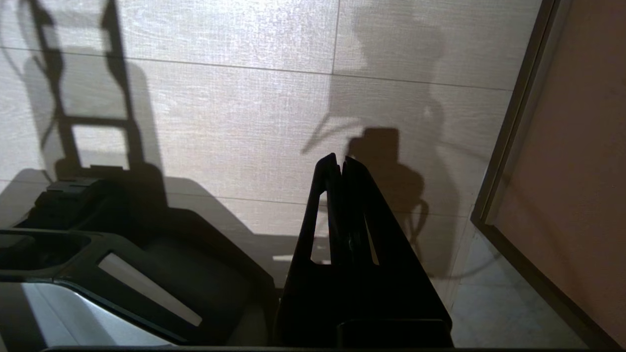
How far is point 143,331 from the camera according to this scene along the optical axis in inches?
11.18

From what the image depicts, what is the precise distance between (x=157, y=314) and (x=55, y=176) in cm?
34.2

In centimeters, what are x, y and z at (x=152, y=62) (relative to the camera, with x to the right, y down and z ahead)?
(-21.4, -15.2, 43.1)

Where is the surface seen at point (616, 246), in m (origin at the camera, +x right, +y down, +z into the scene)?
(0.271, 0.063, 0.282)

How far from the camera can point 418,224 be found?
1.671ft

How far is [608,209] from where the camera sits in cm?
29.3

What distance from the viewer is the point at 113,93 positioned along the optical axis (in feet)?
1.466

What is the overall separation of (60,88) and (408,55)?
47.5 cm

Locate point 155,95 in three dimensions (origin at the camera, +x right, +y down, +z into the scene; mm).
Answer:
(-218, -111, 447)

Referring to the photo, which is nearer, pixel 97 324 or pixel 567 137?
pixel 97 324

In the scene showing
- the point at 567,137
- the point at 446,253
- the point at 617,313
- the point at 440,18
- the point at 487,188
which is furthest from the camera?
the point at 446,253

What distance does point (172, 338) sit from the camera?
29.9 centimetres

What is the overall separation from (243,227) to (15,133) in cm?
35.6

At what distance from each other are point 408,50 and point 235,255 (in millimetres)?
412

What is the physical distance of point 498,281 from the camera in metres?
0.492

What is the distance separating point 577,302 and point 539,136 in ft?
0.621

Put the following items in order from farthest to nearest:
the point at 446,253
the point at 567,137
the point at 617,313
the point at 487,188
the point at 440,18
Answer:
the point at 446,253 > the point at 487,188 > the point at 440,18 > the point at 567,137 > the point at 617,313

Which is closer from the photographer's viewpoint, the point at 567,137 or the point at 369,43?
the point at 567,137

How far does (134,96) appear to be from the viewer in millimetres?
448

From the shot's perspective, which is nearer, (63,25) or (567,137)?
(567,137)

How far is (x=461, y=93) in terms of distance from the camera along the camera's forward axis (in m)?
0.433

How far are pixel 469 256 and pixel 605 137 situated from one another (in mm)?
284

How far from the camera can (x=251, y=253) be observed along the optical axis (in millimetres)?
541
